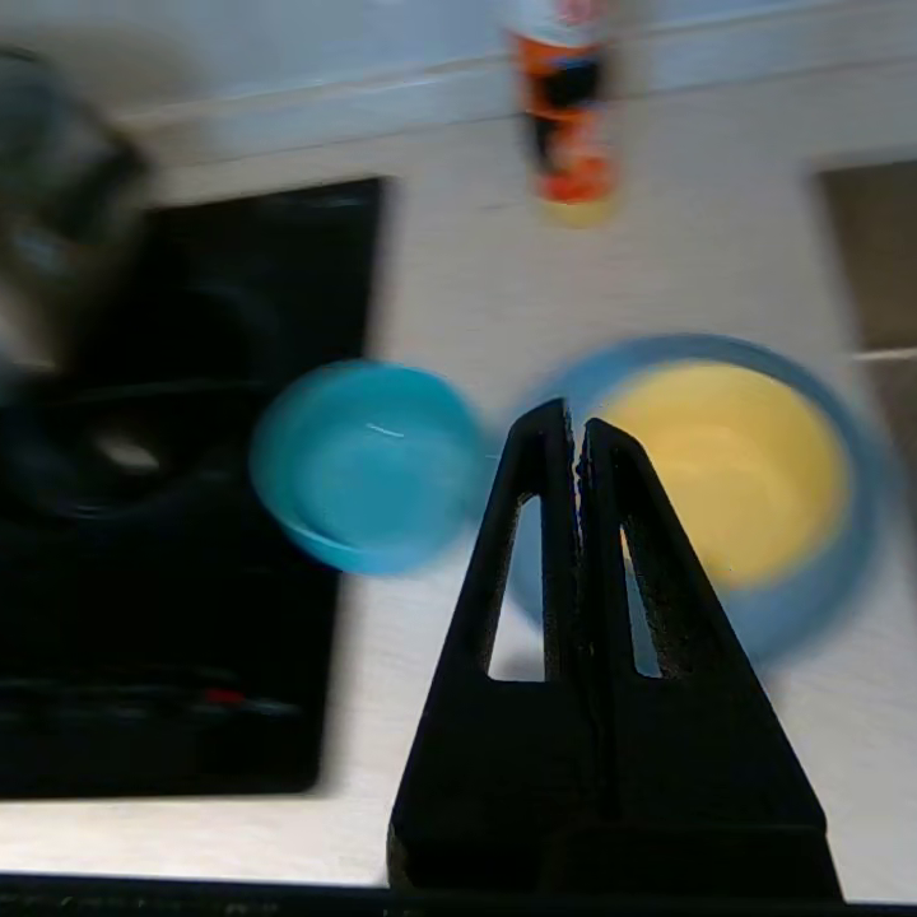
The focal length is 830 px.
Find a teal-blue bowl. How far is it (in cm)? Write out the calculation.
Location: (364, 464)
Endpoints: (285, 530), (462, 397)
Size in the image = sqrt((462 - 285)**2 + (530 - 397)**2) = 221 px
Real size ~ 11.7 cm
Depth = focal length * real size / size in the image = 830 * 11.7 / 221 = 43.9 cm
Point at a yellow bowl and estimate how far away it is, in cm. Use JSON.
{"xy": [726, 464], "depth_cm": 43.1}
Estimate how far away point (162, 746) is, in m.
0.415
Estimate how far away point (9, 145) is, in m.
0.522
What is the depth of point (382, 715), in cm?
40.5
